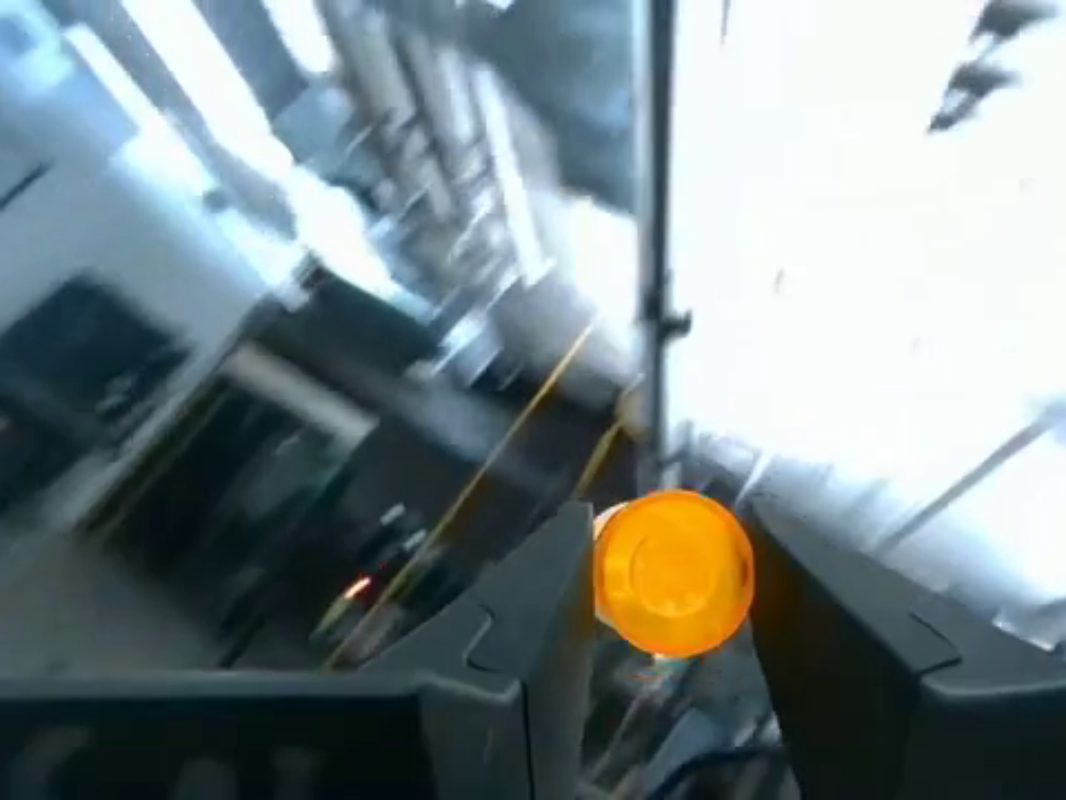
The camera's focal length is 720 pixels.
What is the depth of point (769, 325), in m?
2.78
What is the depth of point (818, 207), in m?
2.18
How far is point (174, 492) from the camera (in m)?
4.30
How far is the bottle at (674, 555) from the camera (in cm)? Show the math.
Actual size ≈ 2.2 cm
Edge pixels: (674, 490), (674, 656)
Apparent size = 656 − 490 = 166 px
Depth = focal length × actual size ÷ apparent size = 720 × 2.2 ÷ 166 = 9.5 cm
